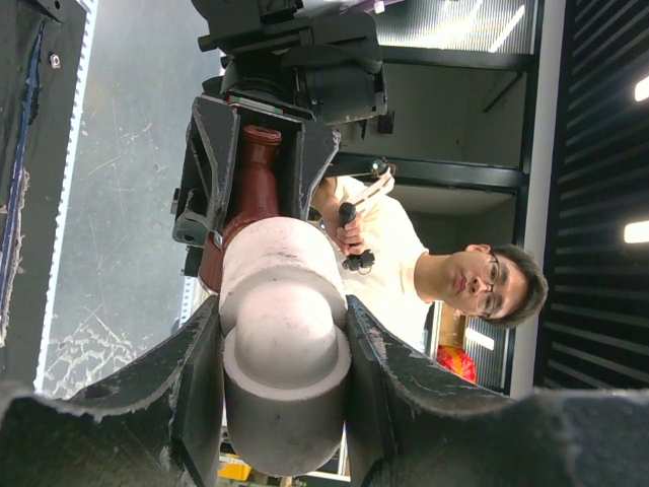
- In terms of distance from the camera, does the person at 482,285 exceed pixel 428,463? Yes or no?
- Yes.
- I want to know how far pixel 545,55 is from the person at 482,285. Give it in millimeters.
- 3605 mm.
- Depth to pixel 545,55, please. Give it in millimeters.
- 3898 mm.
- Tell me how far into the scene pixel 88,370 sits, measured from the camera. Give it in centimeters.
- 43.1 cm.
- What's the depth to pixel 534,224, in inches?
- 151.3 in.
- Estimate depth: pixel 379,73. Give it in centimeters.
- 30.2 cm.
